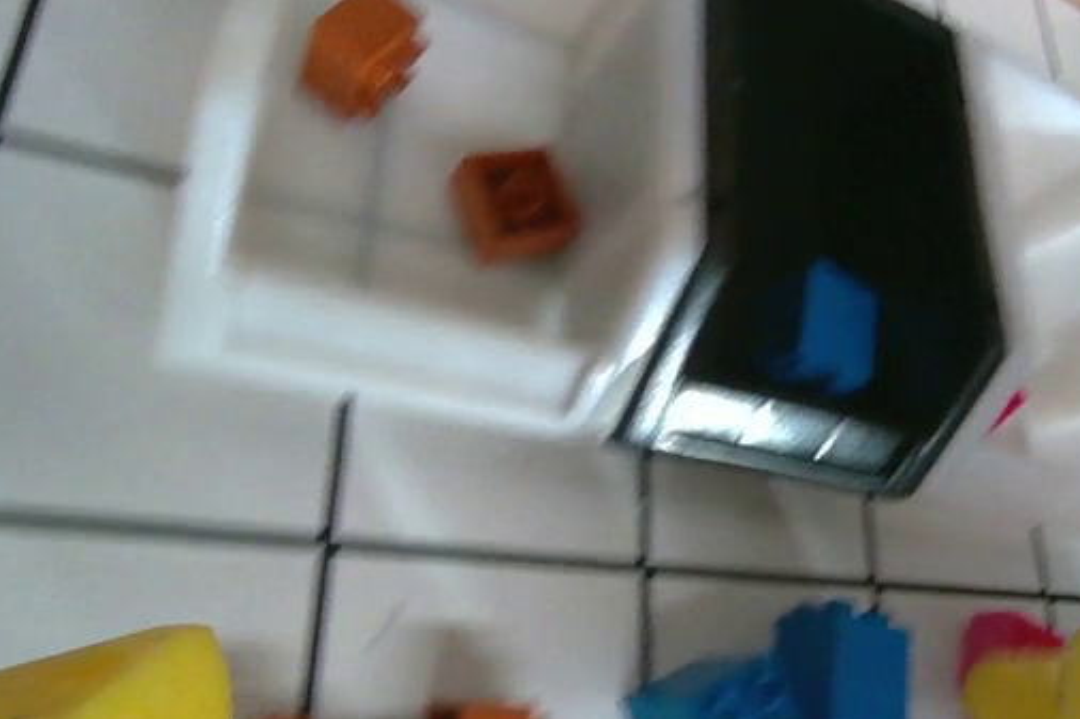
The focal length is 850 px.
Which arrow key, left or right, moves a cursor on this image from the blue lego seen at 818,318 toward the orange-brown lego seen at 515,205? Left
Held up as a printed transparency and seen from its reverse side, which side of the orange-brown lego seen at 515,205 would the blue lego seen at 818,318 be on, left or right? Left
